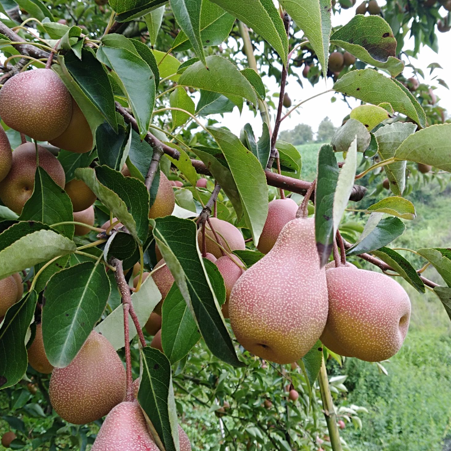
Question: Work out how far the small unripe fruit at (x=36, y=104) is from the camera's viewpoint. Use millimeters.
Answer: approx. 489 millimeters

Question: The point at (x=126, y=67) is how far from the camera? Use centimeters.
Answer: approx. 47.0 centimeters

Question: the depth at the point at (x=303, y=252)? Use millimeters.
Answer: approx. 456 millimeters

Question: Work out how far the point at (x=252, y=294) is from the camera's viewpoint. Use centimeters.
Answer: approx. 43.2 centimeters

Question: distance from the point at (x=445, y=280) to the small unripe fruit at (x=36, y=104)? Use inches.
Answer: approx. 14.7 inches

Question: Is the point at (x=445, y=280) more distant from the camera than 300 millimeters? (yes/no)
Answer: yes

